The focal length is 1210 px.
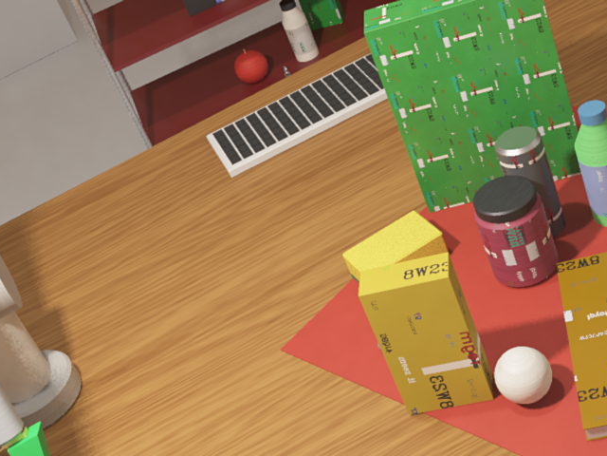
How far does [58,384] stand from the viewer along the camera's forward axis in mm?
1461

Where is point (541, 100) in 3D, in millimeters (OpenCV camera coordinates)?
(279, -150, 1422)

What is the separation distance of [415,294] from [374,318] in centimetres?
5.1

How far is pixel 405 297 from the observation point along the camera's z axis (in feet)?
3.82

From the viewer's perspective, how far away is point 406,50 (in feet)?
4.57

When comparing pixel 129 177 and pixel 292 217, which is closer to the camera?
pixel 292 217

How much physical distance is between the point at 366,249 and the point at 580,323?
0.30 m

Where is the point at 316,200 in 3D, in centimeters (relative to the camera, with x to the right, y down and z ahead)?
(1.7, -3.7, 164.3)

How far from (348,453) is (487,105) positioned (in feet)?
1.48

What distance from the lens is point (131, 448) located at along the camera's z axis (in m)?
1.38

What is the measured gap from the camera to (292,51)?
93.53 inches

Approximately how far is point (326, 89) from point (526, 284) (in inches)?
23.73

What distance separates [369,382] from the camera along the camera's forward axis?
4.343ft

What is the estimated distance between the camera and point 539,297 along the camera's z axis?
1.33 m

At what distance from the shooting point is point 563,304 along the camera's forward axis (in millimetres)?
1287

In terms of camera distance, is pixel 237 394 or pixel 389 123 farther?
pixel 389 123

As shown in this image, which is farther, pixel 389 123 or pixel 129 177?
pixel 129 177
